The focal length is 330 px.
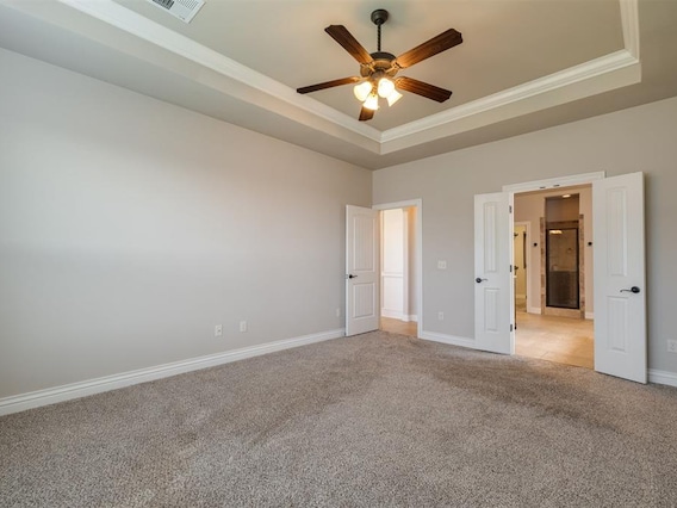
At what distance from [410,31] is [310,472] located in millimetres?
3245

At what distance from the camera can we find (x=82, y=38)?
240 centimetres

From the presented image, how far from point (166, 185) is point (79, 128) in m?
0.83

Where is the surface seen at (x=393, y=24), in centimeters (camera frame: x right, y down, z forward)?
(43, -181, 264)

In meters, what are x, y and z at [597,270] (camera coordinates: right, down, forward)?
(2.79, 0.17, 3.68)

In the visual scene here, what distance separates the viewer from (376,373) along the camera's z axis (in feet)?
11.7

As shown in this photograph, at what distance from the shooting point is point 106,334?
302 centimetres

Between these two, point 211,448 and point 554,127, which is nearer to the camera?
point 211,448

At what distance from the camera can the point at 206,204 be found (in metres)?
3.71

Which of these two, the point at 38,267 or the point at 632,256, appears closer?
the point at 38,267

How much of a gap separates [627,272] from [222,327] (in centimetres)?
434

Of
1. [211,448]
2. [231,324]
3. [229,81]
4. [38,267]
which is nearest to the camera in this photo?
[211,448]

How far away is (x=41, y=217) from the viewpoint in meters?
2.68

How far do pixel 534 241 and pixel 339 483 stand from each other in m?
7.60

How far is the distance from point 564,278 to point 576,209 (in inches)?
59.8

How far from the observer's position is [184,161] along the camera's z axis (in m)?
3.54

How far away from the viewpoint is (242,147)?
159 inches

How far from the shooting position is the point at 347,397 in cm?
292

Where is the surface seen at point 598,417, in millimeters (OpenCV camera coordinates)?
(1987, 1254, 2607)

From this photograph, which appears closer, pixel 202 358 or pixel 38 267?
pixel 38 267

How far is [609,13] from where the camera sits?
255 centimetres

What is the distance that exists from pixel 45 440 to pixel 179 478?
1.14 metres

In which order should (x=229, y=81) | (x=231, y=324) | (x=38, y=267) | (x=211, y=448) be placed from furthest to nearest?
(x=231, y=324) → (x=229, y=81) → (x=38, y=267) → (x=211, y=448)
